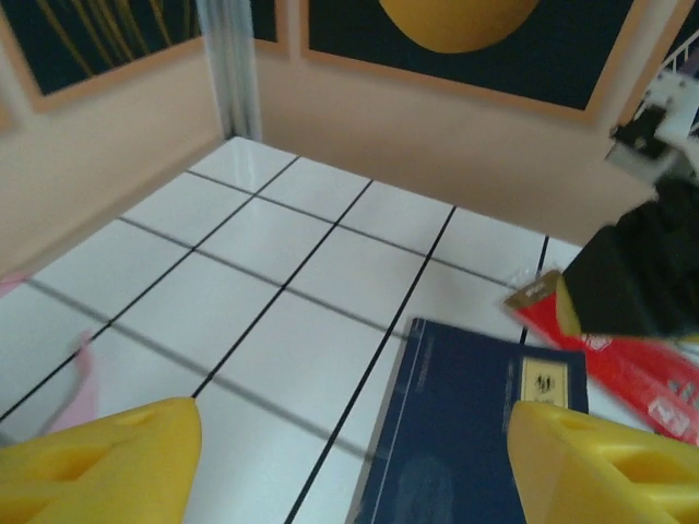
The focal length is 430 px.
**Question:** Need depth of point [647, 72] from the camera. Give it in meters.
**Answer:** around 0.377 meters

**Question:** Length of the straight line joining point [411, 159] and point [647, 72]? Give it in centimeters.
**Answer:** around 24.2 centimeters

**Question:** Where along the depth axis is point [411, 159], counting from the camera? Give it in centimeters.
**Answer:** around 52.6 centimeters

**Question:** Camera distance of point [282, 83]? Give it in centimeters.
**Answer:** around 54.6 centimeters

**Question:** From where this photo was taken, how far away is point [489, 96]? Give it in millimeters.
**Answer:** around 447 millimeters

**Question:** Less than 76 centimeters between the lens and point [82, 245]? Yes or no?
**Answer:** yes

